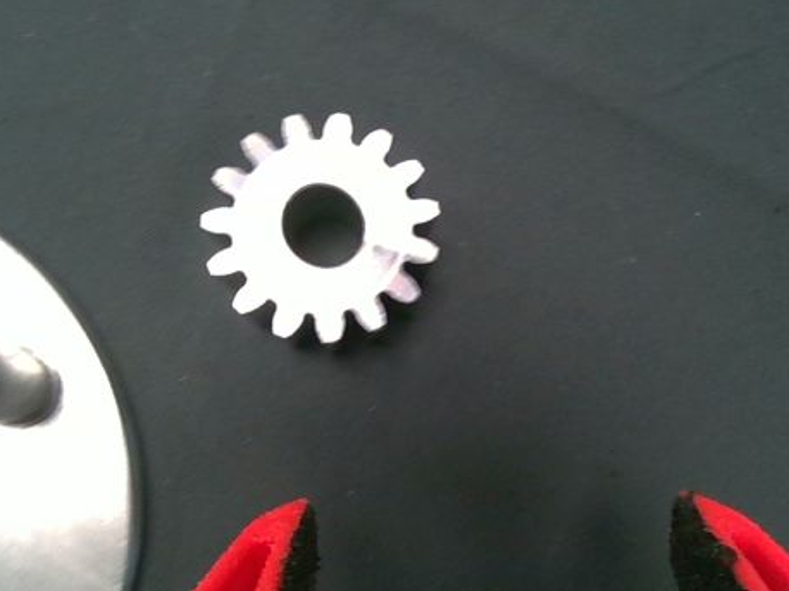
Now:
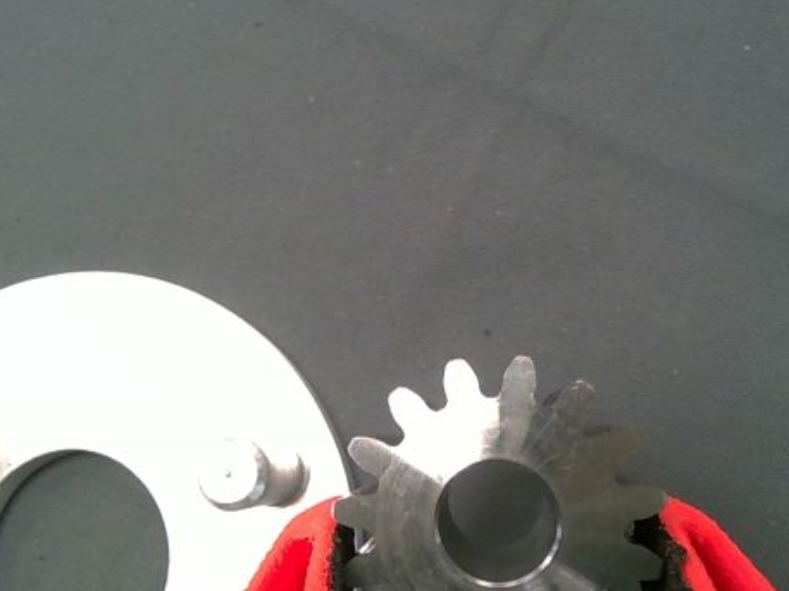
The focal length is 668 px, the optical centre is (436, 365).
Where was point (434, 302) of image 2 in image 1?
[199, 181]
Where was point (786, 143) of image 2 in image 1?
[560, 6]
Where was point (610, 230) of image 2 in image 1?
[388, 96]
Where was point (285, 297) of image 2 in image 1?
[13, 181]
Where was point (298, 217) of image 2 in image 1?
[21, 85]
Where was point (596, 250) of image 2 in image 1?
[375, 119]
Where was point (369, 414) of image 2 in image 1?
[134, 310]
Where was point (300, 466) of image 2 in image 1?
[46, 374]
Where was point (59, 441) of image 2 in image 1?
out of view
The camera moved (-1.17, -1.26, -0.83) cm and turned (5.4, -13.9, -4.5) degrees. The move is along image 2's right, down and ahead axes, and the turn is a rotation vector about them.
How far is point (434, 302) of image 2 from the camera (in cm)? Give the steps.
Match in image 1: (199, 181)
Lens distortion: small
Corrected for the turn = (199, 181) rotated by (-5.4, 13.9, 4.5) degrees = (385, 244)
Disparity in y = 244 − 302 = -58 px
Pixels from centre = 244 − 365 = -121 px
Depth = (focal length × move down − pixels from centre × move ahead) ÷ disparity = (668 × (-1.26) − (-121) × (-0.83)) ÷ (-58) = (-841.68 − 100.43) ÷ (-58) = -942.11 ÷ (-58) = 16.2 cm
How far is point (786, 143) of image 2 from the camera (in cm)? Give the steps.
Match in image 1: (560, 6)
Lens distortion: small
Corrected for the turn = (560, 6) rotated by (-5.4, 13.9, 4.5) degrees = (756, 76)
Disparity in y = 76 − 143 = -67 px
Pixels from centre = 76 − 365 = -289 px
Depth = (focal length × move down − pixels from centre × move ahead) ÷ disparity = (668 × (-1.26) − (-289) × (-0.83)) ÷ (-67) = (-841.68 − 239.87) ÷ (-67) = -1081.55 ÷ (-67) = 16.1 cm
